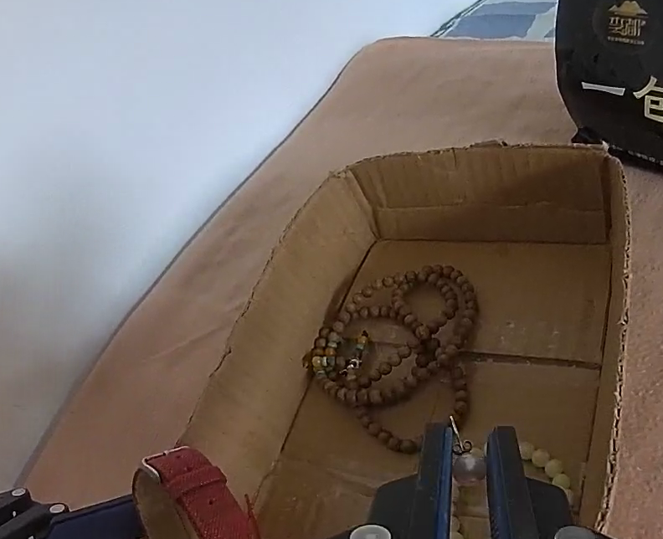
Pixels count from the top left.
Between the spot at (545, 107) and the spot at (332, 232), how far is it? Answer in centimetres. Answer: 20.8 centimeters
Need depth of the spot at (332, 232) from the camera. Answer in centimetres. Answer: 30.8 centimeters
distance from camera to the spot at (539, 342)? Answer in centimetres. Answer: 23.3 centimeters
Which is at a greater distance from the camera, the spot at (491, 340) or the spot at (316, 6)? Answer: The spot at (316, 6)
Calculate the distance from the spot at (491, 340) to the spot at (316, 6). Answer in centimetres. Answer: 41.8 centimeters
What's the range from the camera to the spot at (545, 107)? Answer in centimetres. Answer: 37.1 centimeters
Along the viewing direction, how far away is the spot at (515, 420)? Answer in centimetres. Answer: 21.4 centimeters
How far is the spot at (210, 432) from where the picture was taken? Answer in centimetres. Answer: 22.9 centimeters
